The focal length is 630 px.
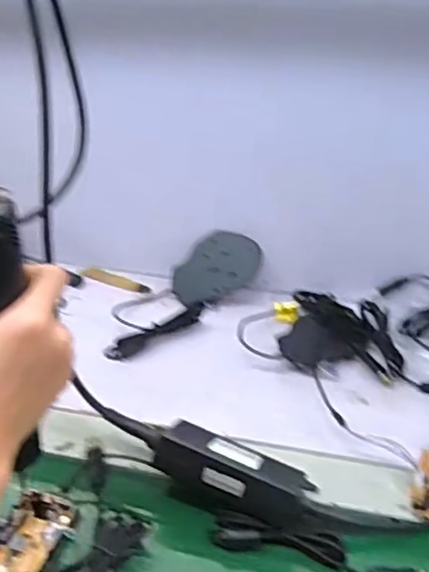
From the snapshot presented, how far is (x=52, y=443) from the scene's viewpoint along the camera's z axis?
56.6cm

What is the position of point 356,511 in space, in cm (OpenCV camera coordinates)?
(11.4, 18.0, 51.2)

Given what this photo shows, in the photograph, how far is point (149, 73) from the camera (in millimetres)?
763

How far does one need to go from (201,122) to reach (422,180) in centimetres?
27.6

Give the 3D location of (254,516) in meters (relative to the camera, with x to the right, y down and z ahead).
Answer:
(0.030, 0.171, 0.477)

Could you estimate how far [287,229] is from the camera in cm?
79.2

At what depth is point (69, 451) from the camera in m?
0.563

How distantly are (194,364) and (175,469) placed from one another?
18.0cm

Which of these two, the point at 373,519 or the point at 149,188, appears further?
the point at 149,188

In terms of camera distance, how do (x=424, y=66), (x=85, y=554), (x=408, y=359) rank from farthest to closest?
(x=424, y=66), (x=408, y=359), (x=85, y=554)

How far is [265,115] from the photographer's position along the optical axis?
2.558ft

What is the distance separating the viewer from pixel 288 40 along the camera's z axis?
0.761 metres

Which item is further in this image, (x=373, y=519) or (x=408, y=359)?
(x=408, y=359)

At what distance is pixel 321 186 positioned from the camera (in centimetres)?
77.7

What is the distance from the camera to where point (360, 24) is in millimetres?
734

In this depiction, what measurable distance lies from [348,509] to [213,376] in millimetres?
196

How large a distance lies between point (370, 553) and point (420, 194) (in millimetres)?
411

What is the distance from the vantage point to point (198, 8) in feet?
2.455

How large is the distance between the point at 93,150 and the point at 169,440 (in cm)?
41.5

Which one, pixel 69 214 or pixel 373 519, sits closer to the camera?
pixel 373 519

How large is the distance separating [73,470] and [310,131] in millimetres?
479

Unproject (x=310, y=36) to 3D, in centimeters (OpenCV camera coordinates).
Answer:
(11.5, -30.0, 75.5)

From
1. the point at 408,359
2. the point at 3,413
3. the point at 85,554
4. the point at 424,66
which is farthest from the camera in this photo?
the point at 424,66
